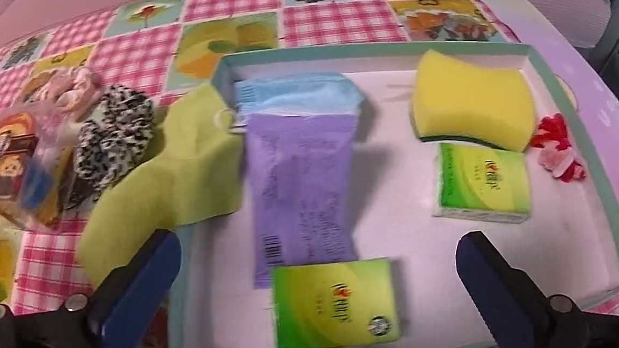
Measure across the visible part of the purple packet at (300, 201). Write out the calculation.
Actual size ≈ 5.4 cm
Opposite edges: (252, 201), (347, 201)
Size in pixels = 347 − 252 = 95 px
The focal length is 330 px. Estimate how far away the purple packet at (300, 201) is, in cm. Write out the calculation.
Distance from the camera = focal length × actual size ÷ size in pixels = 330 × 5.4 ÷ 95 = 18.8 cm
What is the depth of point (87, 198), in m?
0.223
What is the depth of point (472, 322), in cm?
15.7
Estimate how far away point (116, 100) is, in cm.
23.6
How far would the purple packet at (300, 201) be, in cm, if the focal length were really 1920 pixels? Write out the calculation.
Distance from the camera = focal length × actual size ÷ size in pixels = 1920 × 5.4 ÷ 95 = 109.1 cm
